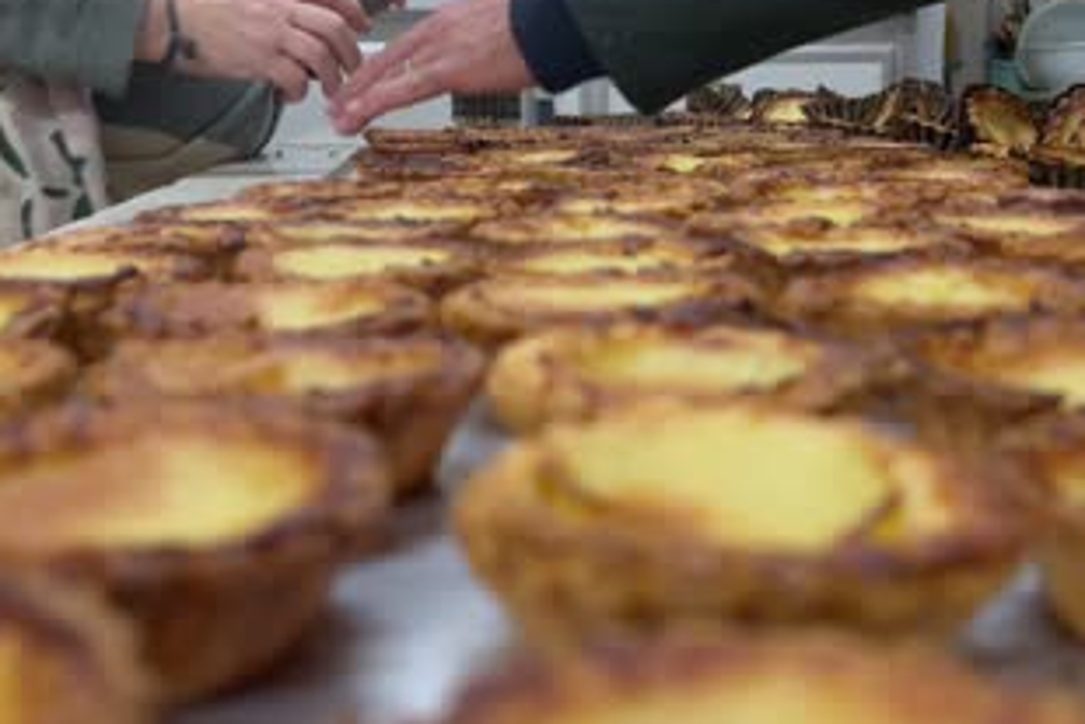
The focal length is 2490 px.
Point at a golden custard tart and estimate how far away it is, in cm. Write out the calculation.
Position in the image: (736, 522)
Edge pixels: (456, 522), (1016, 529)
Span in pixels = √((1016 − 456)² + (529 − 522)²) = 560 px
Physical span ≈ 8.0 cm
Depth = focal length × physical span / span in pixels = 2490 × 8.0 / 560 = 35.6 cm
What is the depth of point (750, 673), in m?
0.327
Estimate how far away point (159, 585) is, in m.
0.346
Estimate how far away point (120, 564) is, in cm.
34.6
